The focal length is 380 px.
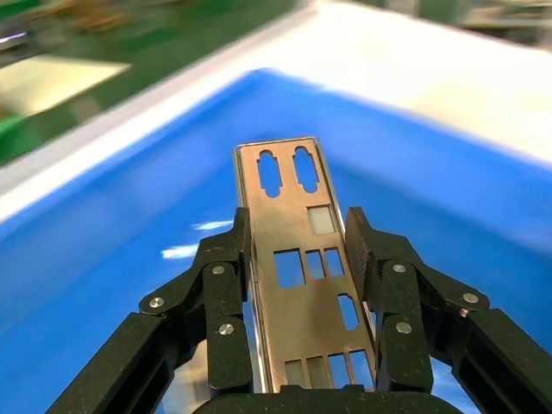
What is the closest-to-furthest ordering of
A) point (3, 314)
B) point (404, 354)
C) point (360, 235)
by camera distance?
1. point (404, 354)
2. point (360, 235)
3. point (3, 314)

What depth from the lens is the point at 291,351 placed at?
0.451 ft

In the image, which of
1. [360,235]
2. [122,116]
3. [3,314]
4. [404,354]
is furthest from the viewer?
[122,116]

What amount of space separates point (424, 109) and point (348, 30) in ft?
0.733

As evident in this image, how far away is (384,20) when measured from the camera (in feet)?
2.076

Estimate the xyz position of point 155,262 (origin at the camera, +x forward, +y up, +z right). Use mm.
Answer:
(337, -50, -108)

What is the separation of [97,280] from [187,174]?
0.138 meters

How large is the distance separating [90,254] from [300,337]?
0.263m

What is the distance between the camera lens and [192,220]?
1.209 ft

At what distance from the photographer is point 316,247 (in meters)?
0.163

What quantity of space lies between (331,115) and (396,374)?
0.331m

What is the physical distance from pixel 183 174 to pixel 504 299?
31.0 cm

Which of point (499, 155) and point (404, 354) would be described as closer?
point (404, 354)

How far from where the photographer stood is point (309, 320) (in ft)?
0.474

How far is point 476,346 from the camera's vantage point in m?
0.098

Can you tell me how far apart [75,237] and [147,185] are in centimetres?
8.2

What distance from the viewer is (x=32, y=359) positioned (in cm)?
27.6

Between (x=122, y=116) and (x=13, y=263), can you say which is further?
(x=122, y=116)

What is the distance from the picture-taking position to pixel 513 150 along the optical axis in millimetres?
425

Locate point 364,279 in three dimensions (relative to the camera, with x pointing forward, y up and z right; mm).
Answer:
(138, -27, 33)

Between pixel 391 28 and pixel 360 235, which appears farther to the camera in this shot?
pixel 391 28

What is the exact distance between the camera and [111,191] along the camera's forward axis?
1.146 ft

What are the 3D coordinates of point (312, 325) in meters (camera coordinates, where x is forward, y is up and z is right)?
(0.143, -0.045, 0.014)
